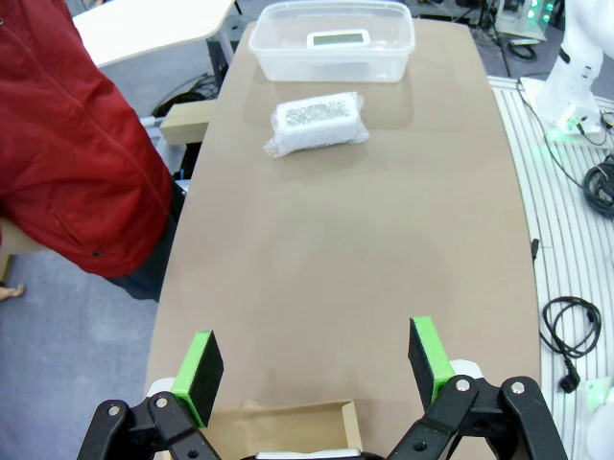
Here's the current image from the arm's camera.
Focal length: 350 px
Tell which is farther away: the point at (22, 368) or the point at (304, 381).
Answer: the point at (22, 368)
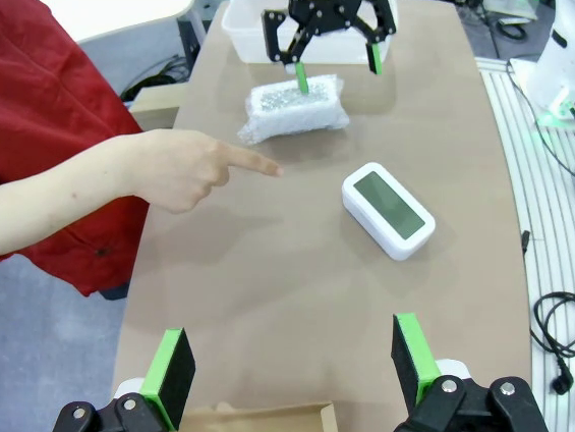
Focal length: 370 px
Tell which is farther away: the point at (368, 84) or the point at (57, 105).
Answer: the point at (368, 84)
